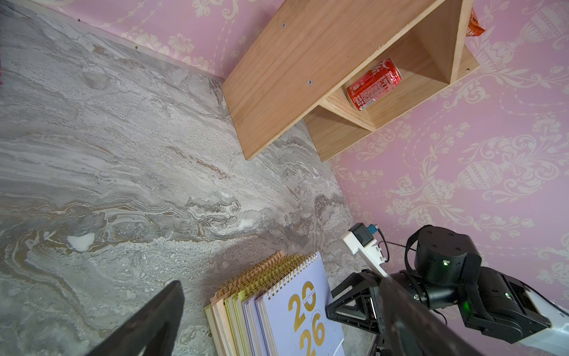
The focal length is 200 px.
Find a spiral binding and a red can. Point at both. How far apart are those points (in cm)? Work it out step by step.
Spiral binding: pixel (291, 273), depth ~ 29.1 cm
Red can: pixel (382, 78), depth ~ 44.6 cm
Offset in the image plane ~ 39.8 cm
Depth offset = 44.6 - 29.1 = 15.5 cm
Total distance = sqrt(offset in the image plane**2 + depth offset**2) = sqrt(39.8**2 + 15.5**2) = 42.7 cm
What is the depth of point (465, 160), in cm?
62.3
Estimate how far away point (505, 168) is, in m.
0.571
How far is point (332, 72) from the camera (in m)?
0.325
